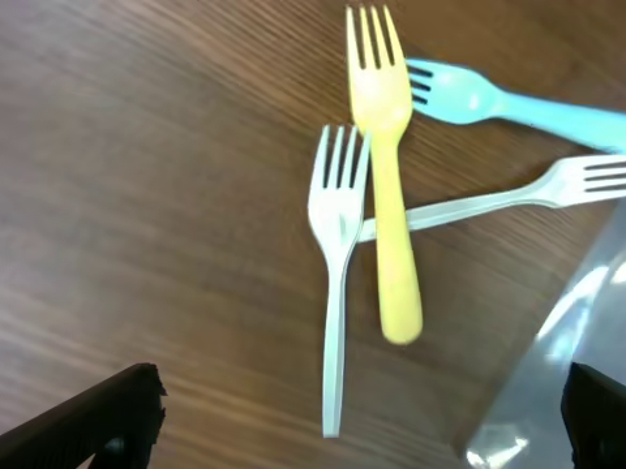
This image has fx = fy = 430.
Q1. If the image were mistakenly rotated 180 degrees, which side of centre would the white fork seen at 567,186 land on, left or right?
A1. Left

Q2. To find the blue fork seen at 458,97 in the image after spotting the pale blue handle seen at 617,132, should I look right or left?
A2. Left

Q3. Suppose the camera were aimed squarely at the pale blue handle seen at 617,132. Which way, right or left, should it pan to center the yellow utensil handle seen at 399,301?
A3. Left

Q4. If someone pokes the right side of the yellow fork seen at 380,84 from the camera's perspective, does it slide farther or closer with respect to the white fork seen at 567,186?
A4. Farther

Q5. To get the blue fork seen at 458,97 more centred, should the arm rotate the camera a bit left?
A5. No

